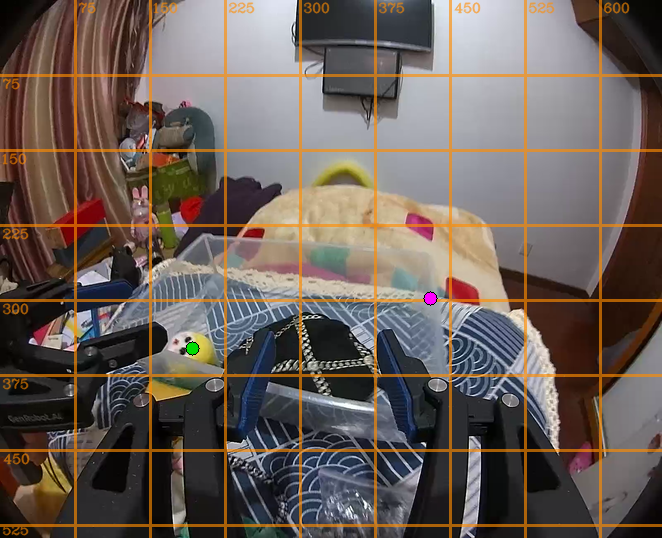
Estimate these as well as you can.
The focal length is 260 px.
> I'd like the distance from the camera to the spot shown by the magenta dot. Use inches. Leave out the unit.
7.6
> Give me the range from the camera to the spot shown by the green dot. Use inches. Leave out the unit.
7.6
